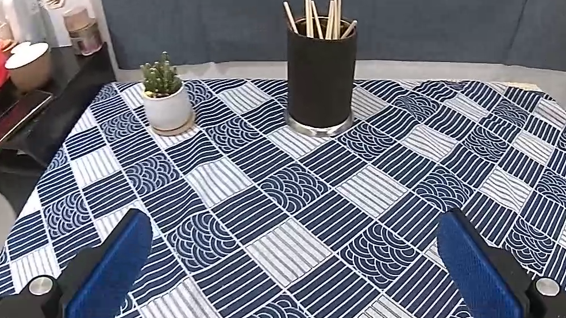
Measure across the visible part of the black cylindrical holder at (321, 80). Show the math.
Real size ≈ 10.2 cm
Opposite edges: (287, 77), (354, 78)
Size in the image = √((354 - 287)² + (78 - 77)²) = 67 px
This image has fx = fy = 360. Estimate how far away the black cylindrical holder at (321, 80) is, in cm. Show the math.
Depth = focal length × real size / size in the image = 360 × 10.2 / 67 = 54.8 cm
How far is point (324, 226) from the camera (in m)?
0.421
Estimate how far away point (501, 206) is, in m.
0.427
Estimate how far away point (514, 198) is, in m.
0.434
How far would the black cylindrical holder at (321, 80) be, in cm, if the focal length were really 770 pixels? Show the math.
Depth = focal length × real size / size in the image = 770 × 10.2 / 67 = 117.2 cm
